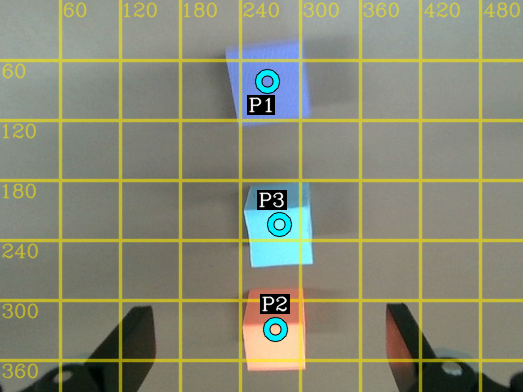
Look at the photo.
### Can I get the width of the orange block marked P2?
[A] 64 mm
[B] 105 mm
A

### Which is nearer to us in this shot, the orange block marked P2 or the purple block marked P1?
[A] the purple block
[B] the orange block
A

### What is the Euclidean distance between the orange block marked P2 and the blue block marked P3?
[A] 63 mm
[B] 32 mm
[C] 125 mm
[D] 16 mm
C

